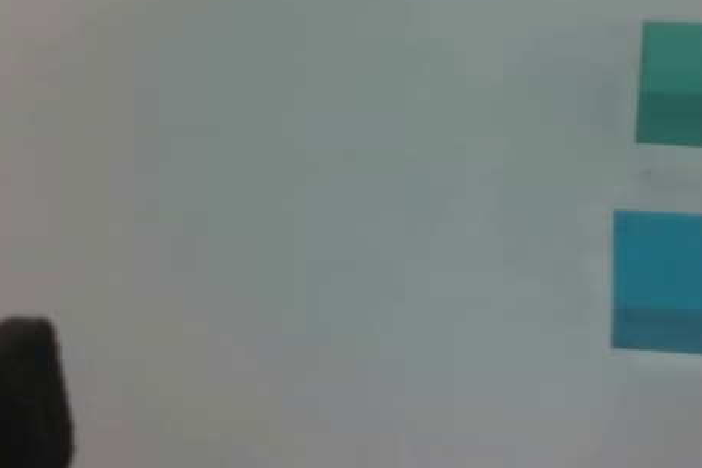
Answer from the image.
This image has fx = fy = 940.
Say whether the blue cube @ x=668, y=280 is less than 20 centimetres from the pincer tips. no
